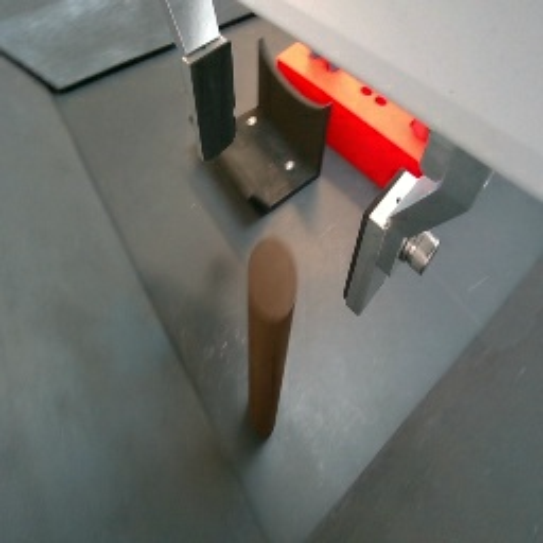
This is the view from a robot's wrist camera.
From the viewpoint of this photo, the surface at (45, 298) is 0.232 m away.
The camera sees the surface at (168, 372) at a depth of 0.263 m.
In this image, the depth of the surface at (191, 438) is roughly 0.240 m.
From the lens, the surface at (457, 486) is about 0.206 m away.
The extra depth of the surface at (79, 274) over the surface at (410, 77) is 0.195 m.
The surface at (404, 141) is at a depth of 0.354 m.
